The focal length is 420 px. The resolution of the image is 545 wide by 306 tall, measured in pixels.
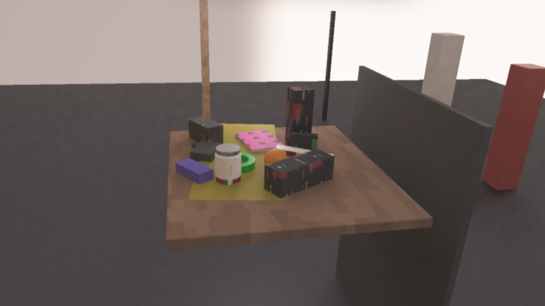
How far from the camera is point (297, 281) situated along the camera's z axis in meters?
2.000

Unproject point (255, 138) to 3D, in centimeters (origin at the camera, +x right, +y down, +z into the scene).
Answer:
(-6.1, -5.3, 152.8)

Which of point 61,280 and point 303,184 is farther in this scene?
point 61,280

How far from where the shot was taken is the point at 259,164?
133.7 cm

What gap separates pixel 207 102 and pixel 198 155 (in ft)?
5.011

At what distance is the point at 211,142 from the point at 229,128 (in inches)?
9.18

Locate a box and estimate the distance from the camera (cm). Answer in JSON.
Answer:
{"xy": [304, 141], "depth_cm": 141.0}

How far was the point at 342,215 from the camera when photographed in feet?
3.498

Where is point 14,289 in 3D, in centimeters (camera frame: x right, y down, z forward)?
(-115.3, 61.1, 188.1)

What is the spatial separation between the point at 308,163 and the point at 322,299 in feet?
3.157

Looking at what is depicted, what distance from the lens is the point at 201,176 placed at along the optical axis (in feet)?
3.909

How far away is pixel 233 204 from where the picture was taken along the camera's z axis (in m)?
1.095

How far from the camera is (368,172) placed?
1313 millimetres

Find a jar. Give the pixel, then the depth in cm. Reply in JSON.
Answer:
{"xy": [227, 164], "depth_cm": 116.2}

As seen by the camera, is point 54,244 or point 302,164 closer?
point 302,164

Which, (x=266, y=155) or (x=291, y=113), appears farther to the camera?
(x=291, y=113)

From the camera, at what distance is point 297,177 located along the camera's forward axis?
3.783ft

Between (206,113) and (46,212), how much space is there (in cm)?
114.5

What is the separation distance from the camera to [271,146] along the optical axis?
4.795 ft
